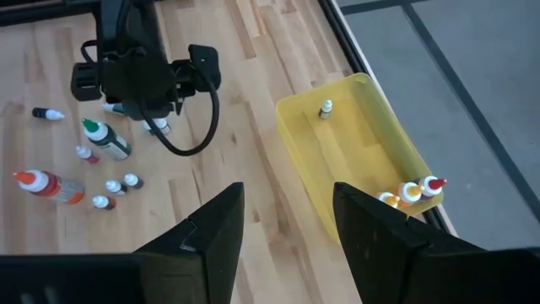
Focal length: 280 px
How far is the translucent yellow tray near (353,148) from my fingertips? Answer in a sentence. That's about 0.429 m.
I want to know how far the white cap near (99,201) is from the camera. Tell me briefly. Maybe 0.410 m.
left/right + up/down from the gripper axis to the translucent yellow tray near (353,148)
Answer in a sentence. It's 0.146 m right and 0.121 m down in the gripper's frame.
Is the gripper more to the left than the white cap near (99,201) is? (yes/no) No
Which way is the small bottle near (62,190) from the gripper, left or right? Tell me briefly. Hmm, left.
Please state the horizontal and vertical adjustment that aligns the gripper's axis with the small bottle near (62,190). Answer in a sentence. The in-plane displacement from the gripper axis to the small bottle near (62,190) amounts to 0.312 m left and 0.140 m down.
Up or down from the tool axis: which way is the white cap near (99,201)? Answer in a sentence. In the gripper's own frame, pointing straight at the white cap near (99,201) requires the gripper to move down.
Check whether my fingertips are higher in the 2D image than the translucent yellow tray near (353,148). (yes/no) No.
